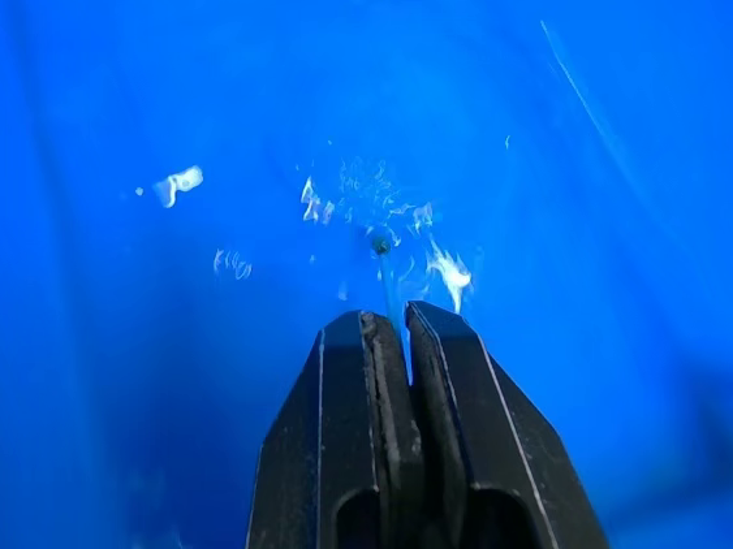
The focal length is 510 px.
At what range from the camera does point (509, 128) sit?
0.154m

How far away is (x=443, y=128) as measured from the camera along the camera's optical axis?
15.0 cm

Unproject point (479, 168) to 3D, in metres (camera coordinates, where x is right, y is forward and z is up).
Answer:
(0.033, 0.149, 0.031)

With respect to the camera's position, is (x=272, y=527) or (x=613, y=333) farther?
(x=613, y=333)

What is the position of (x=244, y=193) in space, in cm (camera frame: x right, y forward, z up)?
(-3.2, 13.4, 2.1)

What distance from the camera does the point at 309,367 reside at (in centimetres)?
7.1

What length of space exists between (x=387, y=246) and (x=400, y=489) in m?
0.080

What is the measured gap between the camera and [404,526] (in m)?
0.062

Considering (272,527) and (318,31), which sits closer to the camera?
(272,527)

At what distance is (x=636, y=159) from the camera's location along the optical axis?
0.159m

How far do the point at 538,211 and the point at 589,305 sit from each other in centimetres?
3.0

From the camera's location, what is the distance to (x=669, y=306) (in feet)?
0.474

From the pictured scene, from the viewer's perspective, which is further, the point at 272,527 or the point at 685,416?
the point at 685,416

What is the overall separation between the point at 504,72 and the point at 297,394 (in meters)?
0.130

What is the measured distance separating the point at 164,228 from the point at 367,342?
73 millimetres

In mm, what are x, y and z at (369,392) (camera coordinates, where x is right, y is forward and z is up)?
(0, 67, -15)

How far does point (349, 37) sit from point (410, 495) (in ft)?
0.447

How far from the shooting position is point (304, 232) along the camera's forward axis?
0.134 metres

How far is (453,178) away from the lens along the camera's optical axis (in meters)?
0.147

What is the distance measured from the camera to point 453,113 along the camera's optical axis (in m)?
0.151

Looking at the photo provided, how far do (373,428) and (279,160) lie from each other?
94 mm
